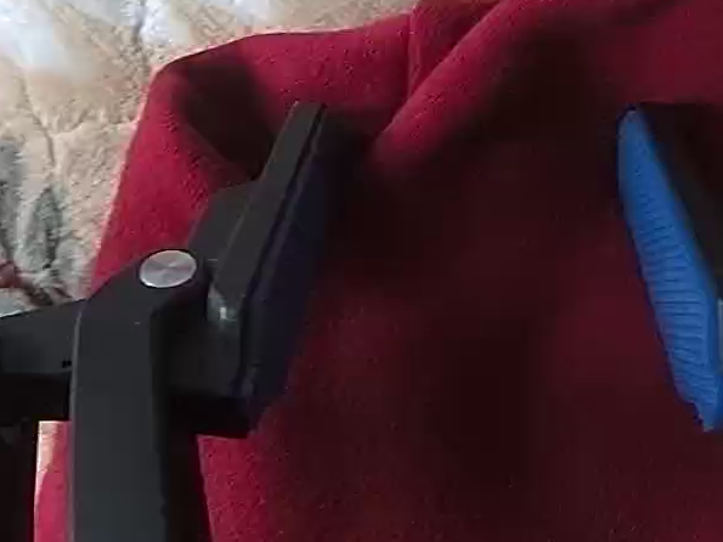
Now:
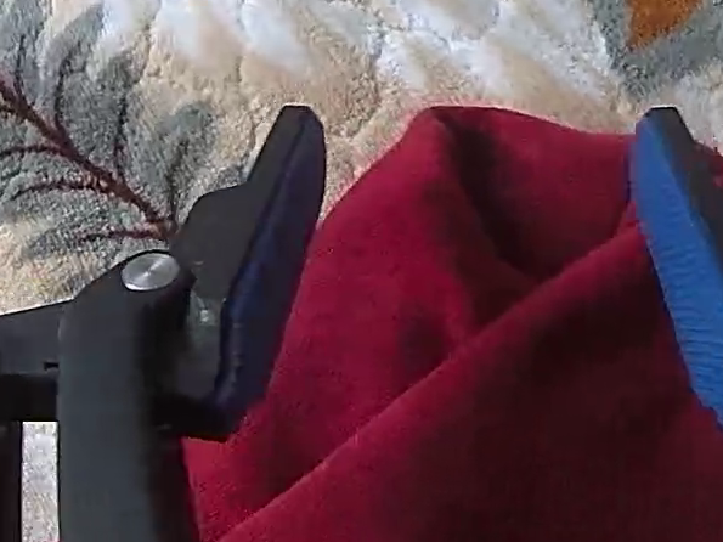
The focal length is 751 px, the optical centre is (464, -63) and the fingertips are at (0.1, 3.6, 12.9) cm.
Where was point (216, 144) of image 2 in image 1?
[25, 173]
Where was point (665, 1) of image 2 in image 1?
out of view
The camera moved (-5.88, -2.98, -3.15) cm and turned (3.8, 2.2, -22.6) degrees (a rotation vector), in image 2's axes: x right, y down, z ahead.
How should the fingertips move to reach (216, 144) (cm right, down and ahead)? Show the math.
Same point in image 1: (25, 173)
Lens distortion: too large to triangulate
Depth ~ 16.5 cm
Right of the camera ~ -5.8 cm
Down from the camera ~ 4.9 cm
From the fingertips = (right, down, depth) - fingertips = (-5.8, 4.9, 16.5) - (0.1, 3.6, 12.9) = (-5.9, 1.3, 3.6) cm
Would the fingertips close on that exact spot? no
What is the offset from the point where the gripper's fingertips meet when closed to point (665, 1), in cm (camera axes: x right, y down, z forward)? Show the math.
Same point in image 1: out of view, so can't triangulate
Depth ~ 20.3 cm
Right of the camera ~ 5.6 cm
Down from the camera ~ 1.8 cm
From the fingertips = (right, down, depth) - fingertips = (5.6, 1.8, 20.3) - (0.1, 3.6, 12.9) = (5.5, -1.8, 7.4) cm
Would the fingertips close on that exact spot? no
